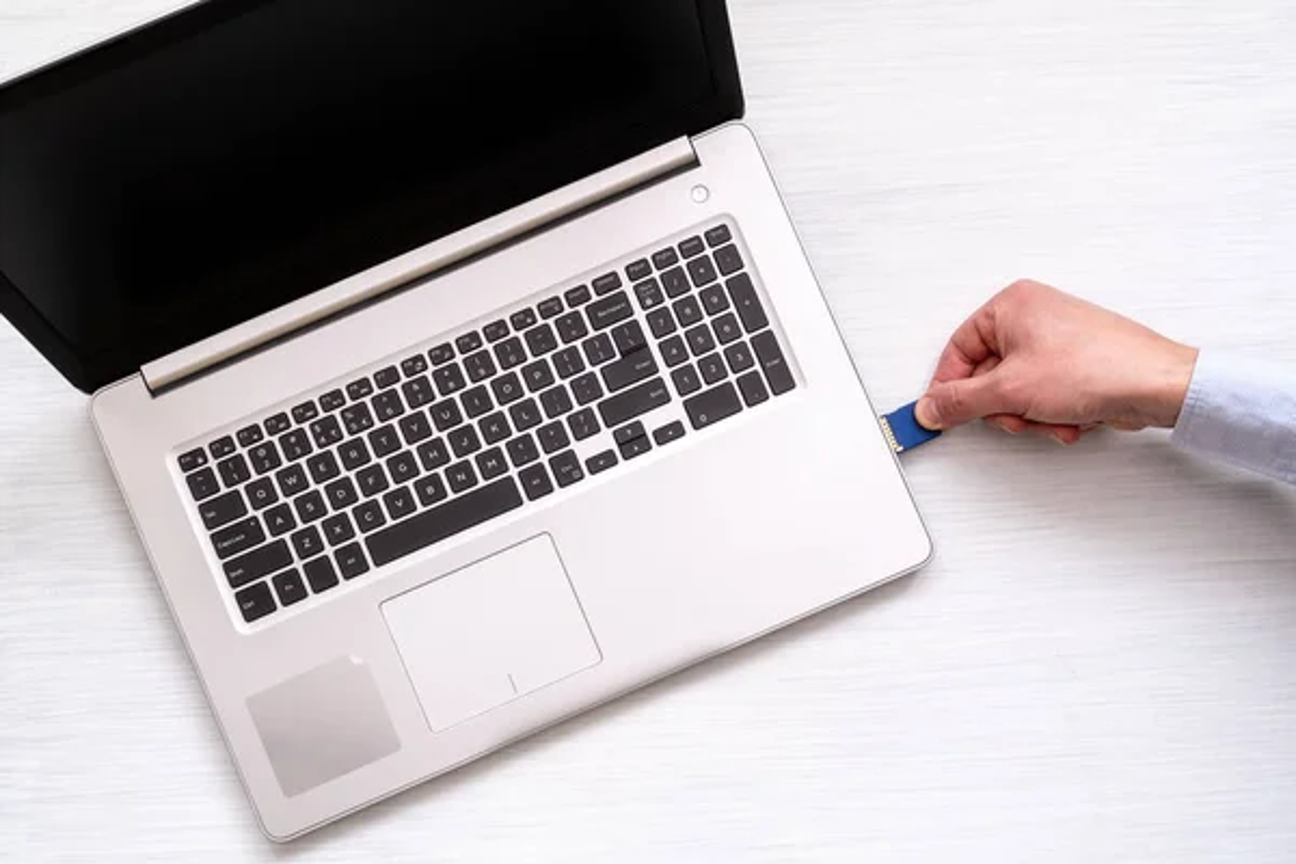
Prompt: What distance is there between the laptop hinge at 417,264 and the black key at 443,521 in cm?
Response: 15.1 centimeters

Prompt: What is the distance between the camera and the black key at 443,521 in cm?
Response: 111.4 centimeters

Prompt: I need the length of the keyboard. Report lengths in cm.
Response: 34.9 centimeters

